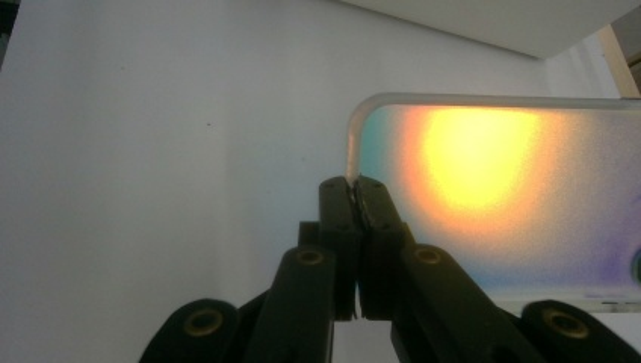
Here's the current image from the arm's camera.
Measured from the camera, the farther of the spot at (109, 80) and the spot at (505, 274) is the spot at (109, 80).
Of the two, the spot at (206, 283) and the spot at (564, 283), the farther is the spot at (206, 283).
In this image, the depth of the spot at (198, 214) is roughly 6.0 inches.
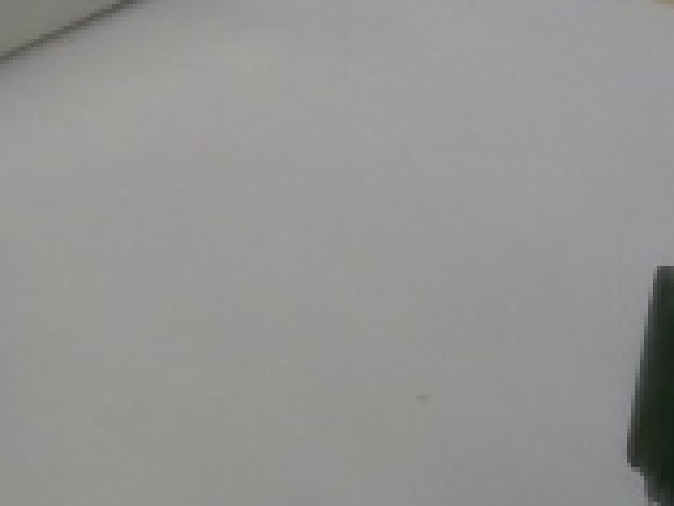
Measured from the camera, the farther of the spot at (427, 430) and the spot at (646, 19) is the spot at (646, 19).
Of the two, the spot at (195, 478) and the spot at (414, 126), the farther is the spot at (414, 126).
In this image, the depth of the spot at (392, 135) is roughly 13.7 inches.
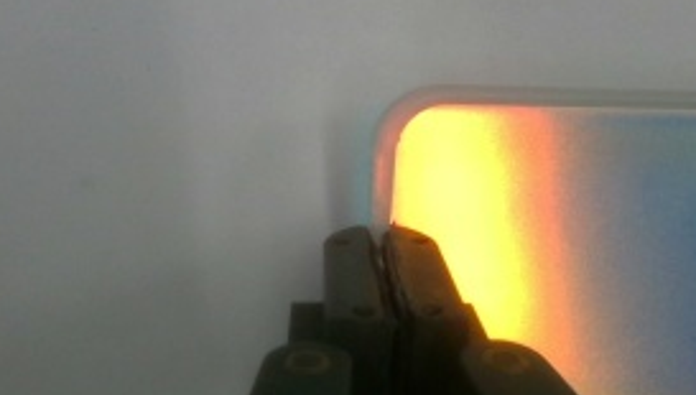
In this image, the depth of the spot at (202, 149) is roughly 4.7 inches.
